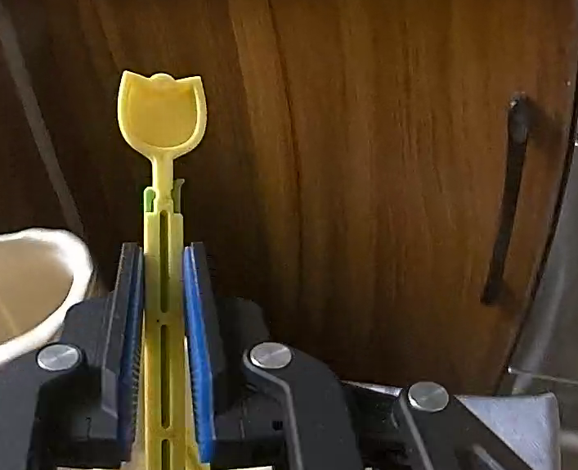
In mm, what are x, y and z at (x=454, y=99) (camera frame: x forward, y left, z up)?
(276, -99, 73)

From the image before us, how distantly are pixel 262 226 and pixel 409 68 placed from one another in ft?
0.606

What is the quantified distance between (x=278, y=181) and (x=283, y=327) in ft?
0.554

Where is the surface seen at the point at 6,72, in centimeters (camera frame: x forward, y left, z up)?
(41.6, 27.3, 15.5)

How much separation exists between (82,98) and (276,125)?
19.7cm

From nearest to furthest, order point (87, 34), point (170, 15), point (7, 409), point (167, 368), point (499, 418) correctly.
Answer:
point (7, 409), point (167, 368), point (499, 418), point (170, 15), point (87, 34)

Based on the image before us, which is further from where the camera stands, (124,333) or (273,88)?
(273,88)

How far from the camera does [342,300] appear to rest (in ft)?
1.386

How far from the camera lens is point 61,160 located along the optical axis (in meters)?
0.490

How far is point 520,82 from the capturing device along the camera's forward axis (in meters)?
0.252

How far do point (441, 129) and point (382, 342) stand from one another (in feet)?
0.686

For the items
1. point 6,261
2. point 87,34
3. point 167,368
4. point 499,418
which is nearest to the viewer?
point 167,368

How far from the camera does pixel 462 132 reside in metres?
0.287

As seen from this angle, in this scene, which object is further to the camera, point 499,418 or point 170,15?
point 170,15

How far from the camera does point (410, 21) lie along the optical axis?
25.7cm

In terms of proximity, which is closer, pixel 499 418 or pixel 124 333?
pixel 124 333

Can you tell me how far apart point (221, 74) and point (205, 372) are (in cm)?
28.7

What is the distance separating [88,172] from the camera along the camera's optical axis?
0.478m

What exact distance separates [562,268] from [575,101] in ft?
0.386

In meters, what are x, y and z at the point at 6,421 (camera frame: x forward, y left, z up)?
(0.061, 0.038, -0.029)

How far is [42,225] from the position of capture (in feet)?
1.665

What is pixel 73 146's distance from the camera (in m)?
0.463

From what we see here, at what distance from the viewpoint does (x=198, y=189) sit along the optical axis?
16.46 inches
